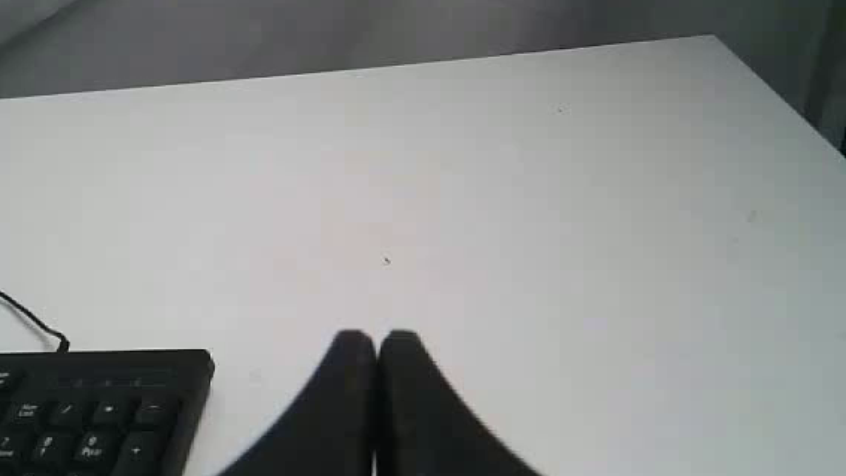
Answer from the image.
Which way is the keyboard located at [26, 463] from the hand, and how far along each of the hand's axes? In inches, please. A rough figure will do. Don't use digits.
six inches to the left; five inches down; six inches forward
